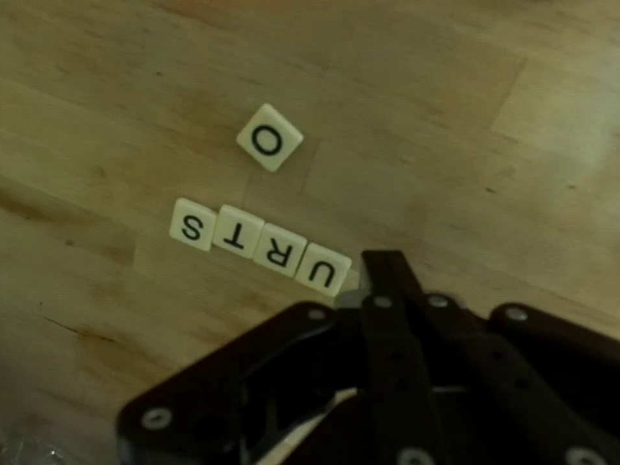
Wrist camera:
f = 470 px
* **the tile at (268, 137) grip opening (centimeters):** 1.9
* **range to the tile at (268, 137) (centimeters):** 17.1
